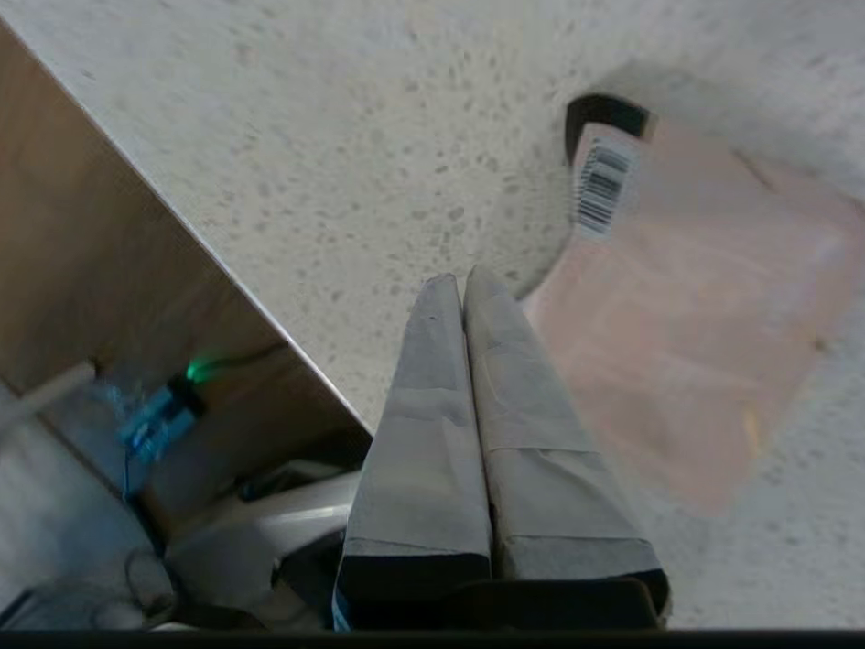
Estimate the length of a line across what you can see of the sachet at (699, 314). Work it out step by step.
Real span ≈ 8.4 cm
Endpoints: (564, 245), (809, 370)
Span in the image = √((809 − 564)² + (370 − 245)²) = 275 px
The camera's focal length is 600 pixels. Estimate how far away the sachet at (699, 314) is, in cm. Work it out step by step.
Depth = focal length × real span ÷ span in the image = 600 × 8.4 ÷ 275 = 18.3 cm
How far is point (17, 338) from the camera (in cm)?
126.4
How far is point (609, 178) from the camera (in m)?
0.167
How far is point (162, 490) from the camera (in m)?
1.282
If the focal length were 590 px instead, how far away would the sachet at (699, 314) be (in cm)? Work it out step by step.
Depth = focal length × real span ÷ span in the image = 590 × 8.4 ÷ 275 = 18.0 cm
